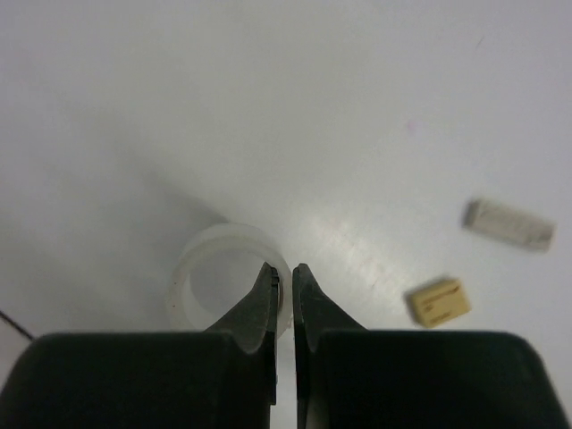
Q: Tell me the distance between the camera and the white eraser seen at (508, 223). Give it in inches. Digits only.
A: 9.0
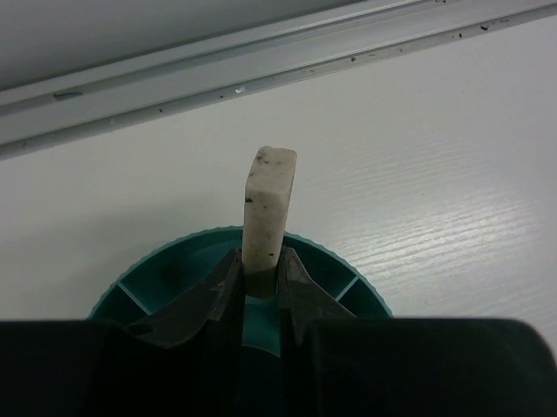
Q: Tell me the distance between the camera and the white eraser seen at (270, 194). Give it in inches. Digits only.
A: 4.0
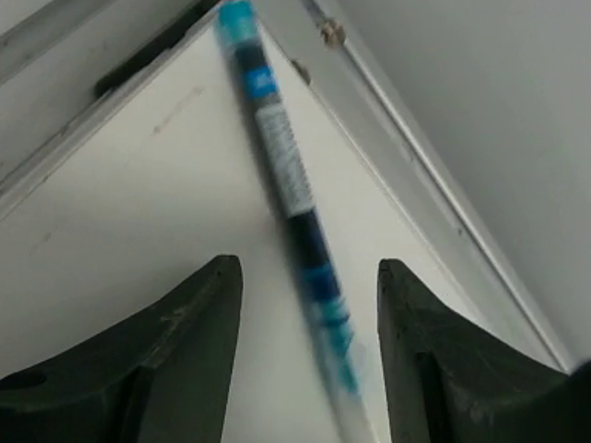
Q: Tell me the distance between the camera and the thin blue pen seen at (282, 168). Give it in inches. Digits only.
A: 6.6
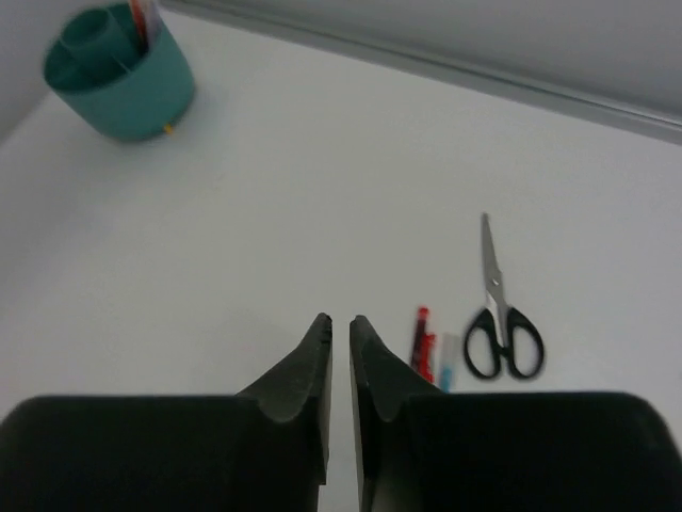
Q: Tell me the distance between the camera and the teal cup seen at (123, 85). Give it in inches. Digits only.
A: 17.4
